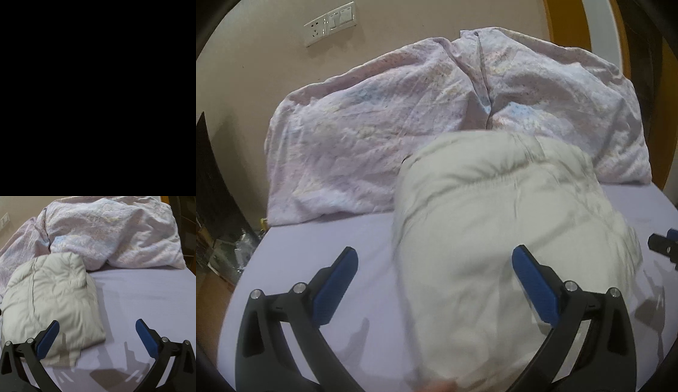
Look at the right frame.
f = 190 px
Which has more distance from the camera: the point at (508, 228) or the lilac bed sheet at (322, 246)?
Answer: Looks like the lilac bed sheet at (322, 246).
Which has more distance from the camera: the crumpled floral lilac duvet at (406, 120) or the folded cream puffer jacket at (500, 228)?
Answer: Looks like the crumpled floral lilac duvet.
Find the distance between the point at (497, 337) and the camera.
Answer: Estimated at 9 centimeters.
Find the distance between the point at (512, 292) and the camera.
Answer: 10 centimeters, roughly.
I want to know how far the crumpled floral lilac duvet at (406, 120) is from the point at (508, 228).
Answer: Around 26 centimeters.
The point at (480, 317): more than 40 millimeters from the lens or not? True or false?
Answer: True
